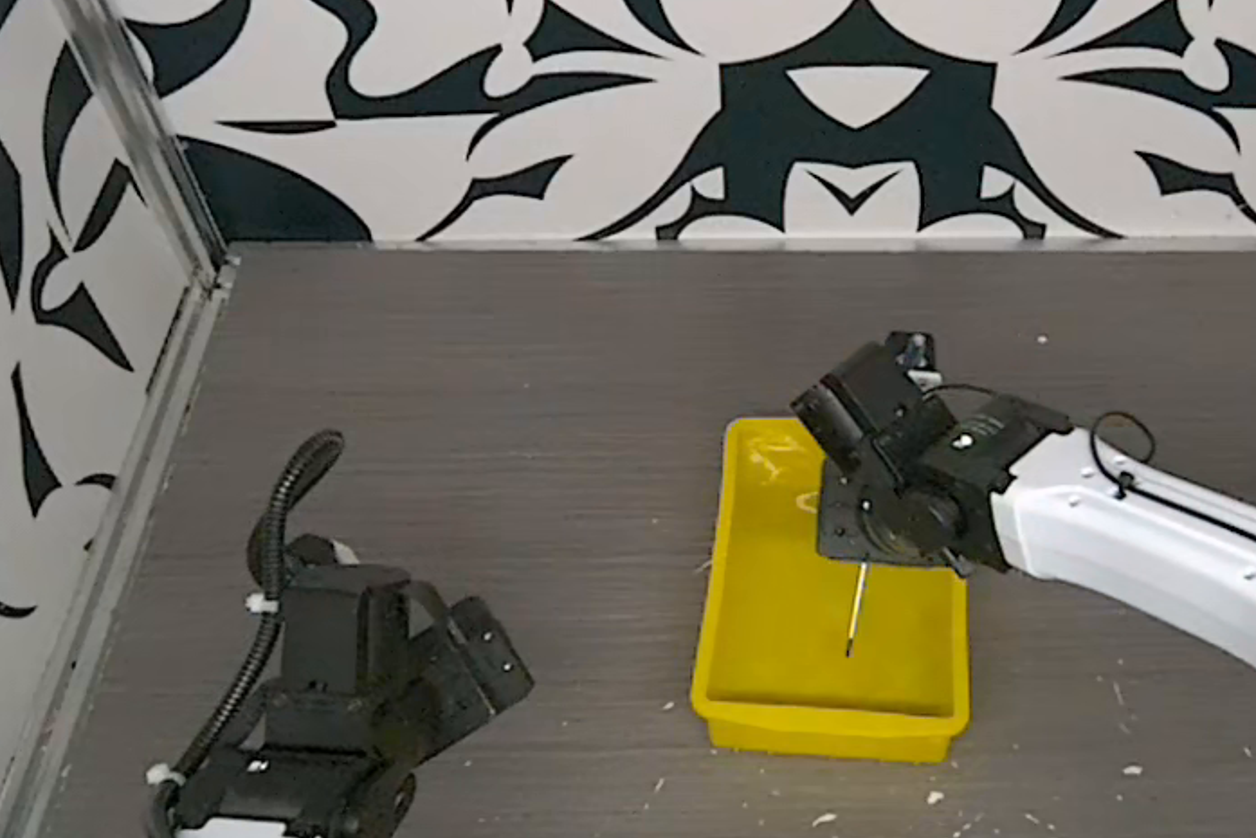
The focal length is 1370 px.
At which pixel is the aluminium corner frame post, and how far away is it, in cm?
(110, 56), 109.4 cm
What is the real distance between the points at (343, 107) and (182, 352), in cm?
27.0
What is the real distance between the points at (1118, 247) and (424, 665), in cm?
76.0
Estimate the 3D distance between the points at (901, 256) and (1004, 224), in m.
0.105
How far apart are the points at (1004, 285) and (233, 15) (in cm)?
69.3
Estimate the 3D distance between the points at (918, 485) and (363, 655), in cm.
28.9
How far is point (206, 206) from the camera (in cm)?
124.4
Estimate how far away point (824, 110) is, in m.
1.179
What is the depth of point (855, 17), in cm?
110.6
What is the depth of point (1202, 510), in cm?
60.1
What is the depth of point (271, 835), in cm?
57.7
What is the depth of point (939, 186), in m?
1.238
